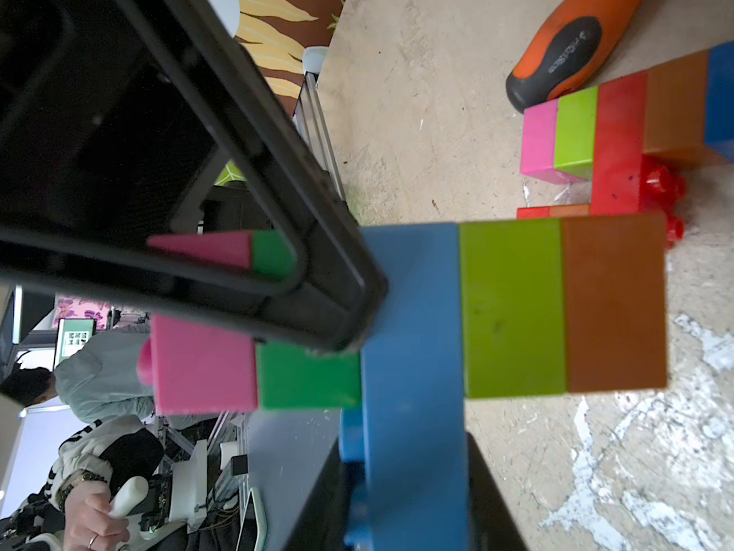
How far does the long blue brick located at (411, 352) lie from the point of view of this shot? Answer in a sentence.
Measured from the camera, the long blue brick located at (411, 352) is 7.0 centimeters away.
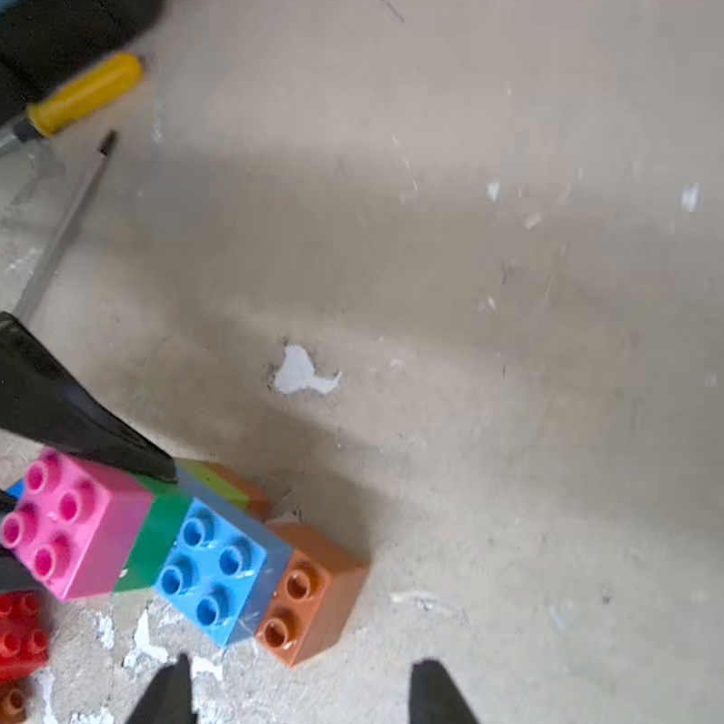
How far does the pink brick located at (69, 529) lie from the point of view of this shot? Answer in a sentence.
Measured from the camera, the pink brick located at (69, 529) is 17.6 centimeters away.
